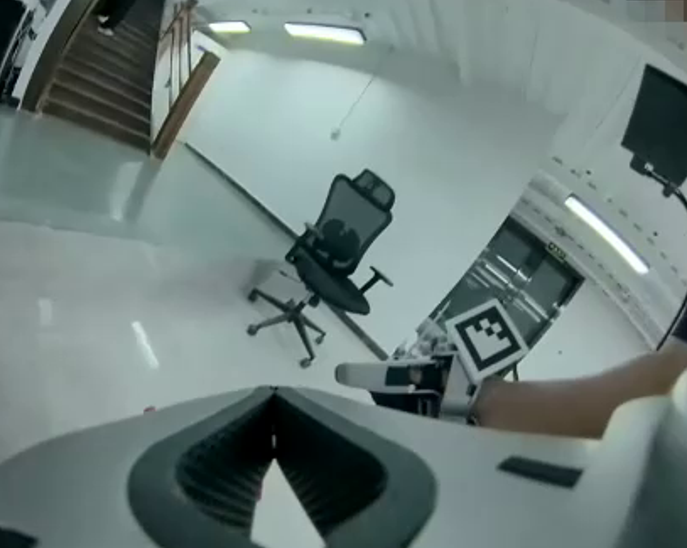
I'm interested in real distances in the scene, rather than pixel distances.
Q: Compute the norm of the vector from pixel (x=414, y=300) to pixel (x=411, y=112). Tell me briefly.
A: Measured point to point, pixel (x=414, y=300) and pixel (x=411, y=112) are 1.90m apart.
Q: Compute the norm of the vector from pixel (x=243, y=172) to pixel (x=380, y=198). Tell me briefly.
A: Measured point to point, pixel (x=243, y=172) and pixel (x=380, y=198) are 2.39m apart.
Q: Compute the norm of the vector from pixel (x=338, y=66) to pixel (x=59, y=122). Tell me briefly.
A: Measured point to point, pixel (x=338, y=66) and pixel (x=59, y=122) are 3.17m apart.
Q: Which is closer: pixel (x=206, y=248), pixel (x=338, y=66)? Use a full sentence.
A: In this photo, of pixel (x=206, y=248) and pixel (x=338, y=66), the one closer to the camera is pixel (x=206, y=248).
Q: pixel (x=380, y=198) further than 1m from cam
A: yes
Q: Which is further off, pixel (x=243, y=172) or pixel (x=411, y=112)? Use a full sentence.
A: As for pixel (x=243, y=172) and pixel (x=411, y=112), the farther away is pixel (x=243, y=172).
